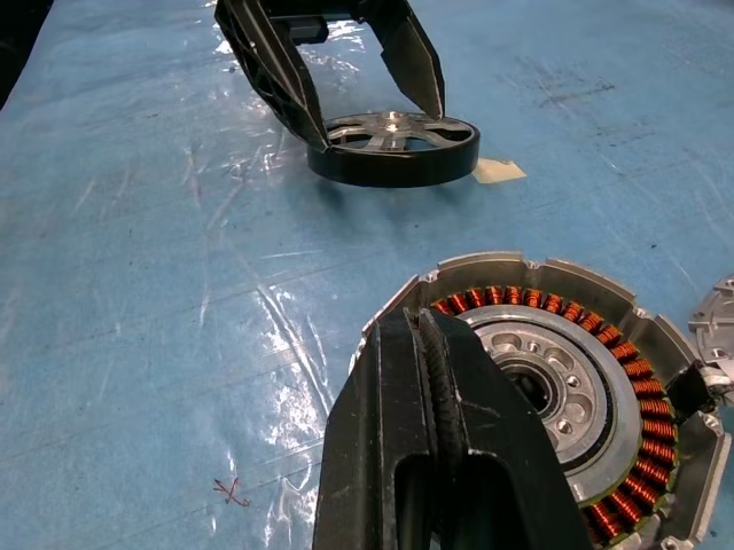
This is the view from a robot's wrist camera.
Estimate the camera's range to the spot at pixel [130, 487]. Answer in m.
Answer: approximately 0.139 m
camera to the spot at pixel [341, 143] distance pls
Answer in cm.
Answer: approximately 20.8 cm
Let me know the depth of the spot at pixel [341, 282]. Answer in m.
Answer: approximately 0.188 m
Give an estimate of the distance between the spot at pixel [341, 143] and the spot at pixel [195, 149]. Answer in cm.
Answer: approximately 10.4 cm
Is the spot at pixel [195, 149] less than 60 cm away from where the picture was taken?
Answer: yes
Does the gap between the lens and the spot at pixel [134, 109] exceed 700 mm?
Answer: no
